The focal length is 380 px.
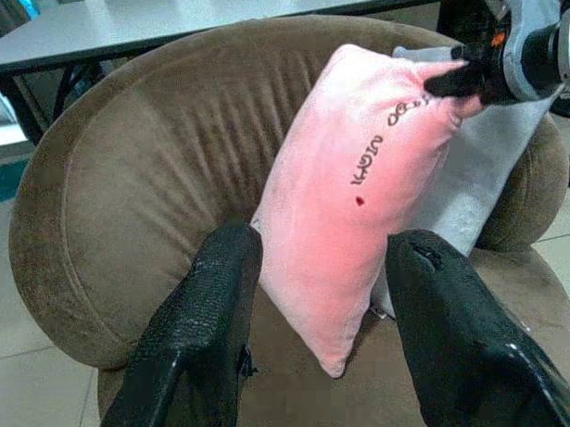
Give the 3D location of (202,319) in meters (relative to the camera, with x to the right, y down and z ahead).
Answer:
(-0.013, 0.017, 0.062)

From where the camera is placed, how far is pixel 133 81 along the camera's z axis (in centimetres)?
65.2

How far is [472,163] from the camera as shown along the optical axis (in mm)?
520

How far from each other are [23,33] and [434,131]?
3.430ft

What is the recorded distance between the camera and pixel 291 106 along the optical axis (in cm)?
71.1

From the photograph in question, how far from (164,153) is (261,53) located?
0.841 feet

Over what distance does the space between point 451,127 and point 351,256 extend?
18.5 centimetres

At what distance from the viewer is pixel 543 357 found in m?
0.060

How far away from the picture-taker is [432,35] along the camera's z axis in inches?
27.83

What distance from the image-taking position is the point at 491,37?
0.350 meters

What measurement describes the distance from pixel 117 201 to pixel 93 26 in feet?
1.965

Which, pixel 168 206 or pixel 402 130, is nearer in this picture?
pixel 402 130

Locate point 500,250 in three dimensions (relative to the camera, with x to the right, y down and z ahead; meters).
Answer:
(0.394, 0.067, 0.685)

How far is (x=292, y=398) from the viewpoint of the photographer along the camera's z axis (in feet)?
1.679

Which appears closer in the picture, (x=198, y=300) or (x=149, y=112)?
(x=198, y=300)

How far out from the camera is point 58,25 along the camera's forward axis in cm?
97.7

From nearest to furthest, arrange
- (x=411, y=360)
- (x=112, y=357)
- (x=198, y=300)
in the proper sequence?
(x=198, y=300) < (x=411, y=360) < (x=112, y=357)

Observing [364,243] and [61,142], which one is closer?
[364,243]

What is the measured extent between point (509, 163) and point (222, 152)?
45.8 cm

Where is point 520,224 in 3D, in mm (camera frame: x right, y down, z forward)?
(404, 19, 644)

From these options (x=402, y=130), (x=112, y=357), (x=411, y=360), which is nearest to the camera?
(x=411, y=360)

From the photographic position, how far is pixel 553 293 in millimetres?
617

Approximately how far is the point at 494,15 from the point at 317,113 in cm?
22.0
